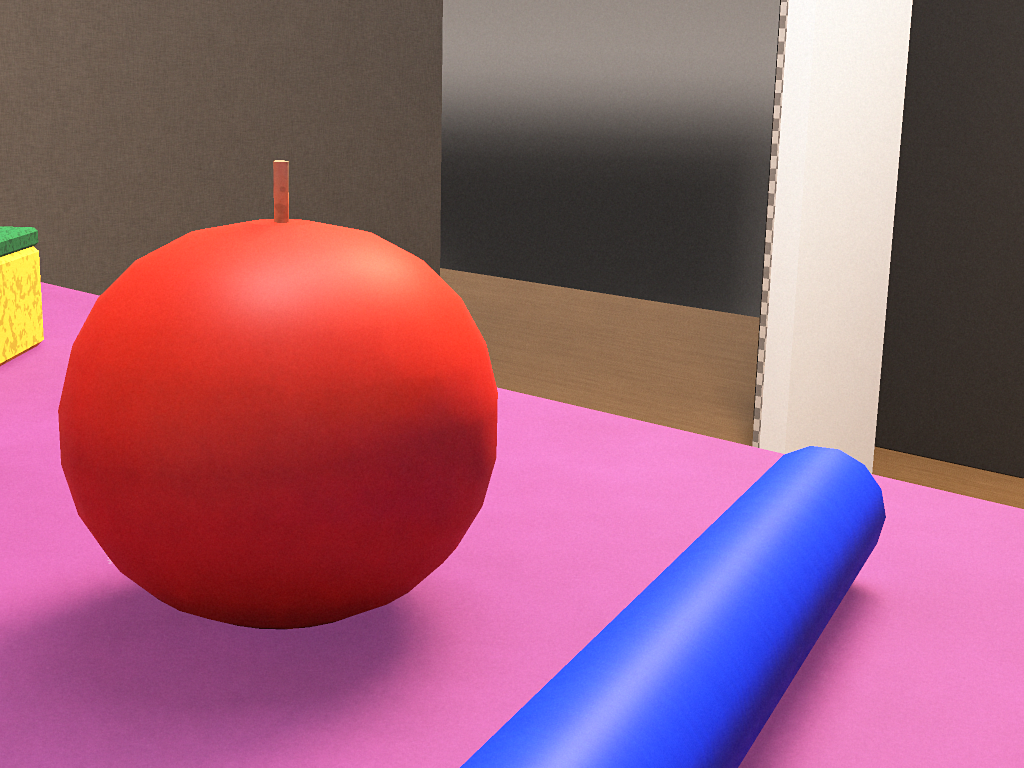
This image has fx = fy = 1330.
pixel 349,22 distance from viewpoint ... 4.84m
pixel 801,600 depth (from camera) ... 0.20m
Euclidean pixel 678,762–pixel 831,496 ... 0.10m
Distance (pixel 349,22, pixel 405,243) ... 0.91m
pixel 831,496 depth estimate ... 0.23m
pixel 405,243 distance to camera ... 5.33m
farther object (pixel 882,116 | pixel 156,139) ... Pixel 156,139
